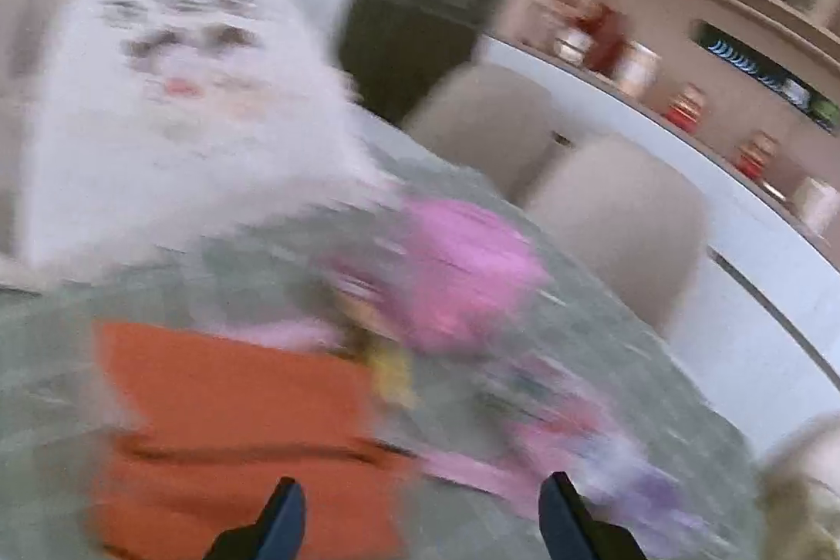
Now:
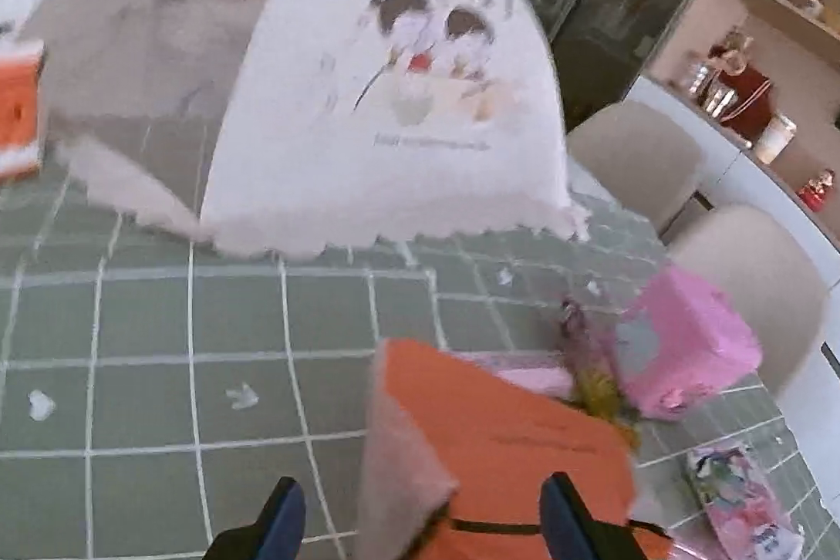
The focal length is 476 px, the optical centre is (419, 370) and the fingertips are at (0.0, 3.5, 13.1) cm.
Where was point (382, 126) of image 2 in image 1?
[160, 151]
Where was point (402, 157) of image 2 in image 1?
[183, 172]
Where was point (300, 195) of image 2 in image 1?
[99, 229]
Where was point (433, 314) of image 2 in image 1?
[216, 303]
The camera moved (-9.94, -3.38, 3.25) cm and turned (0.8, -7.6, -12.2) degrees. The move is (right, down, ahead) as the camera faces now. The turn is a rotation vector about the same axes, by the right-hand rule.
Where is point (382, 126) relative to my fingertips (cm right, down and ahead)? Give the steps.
Match in image 1: (160, 151)
Lens distortion: too large to triangulate
Depth ≈ 29.8 cm
Right of the camera ≈ -2.6 cm
Down from the camera ≈ -16.9 cm
From the fingertips = (right, down, depth) − fingertips = (-2.6, -16.9, 29.8) − (0.0, 3.5, 13.1) = (-2.6, -20.4, 16.7) cm
Would the fingertips close on that exact spot? no
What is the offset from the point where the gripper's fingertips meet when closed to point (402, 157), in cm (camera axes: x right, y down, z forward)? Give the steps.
Match in image 1: (183, 172)
Lens distortion: too large to triangulate
Depth ≈ 31.7 cm
Right of the camera ≈ -1.3 cm
Down from the camera ≈ -15.3 cm
From the fingertips = (right, down, depth) − fingertips = (-1.3, -15.3, 31.7) − (0.0, 3.5, 13.1) = (-1.3, -18.8, 18.6) cm
Would the fingertips close on that exact spot? no
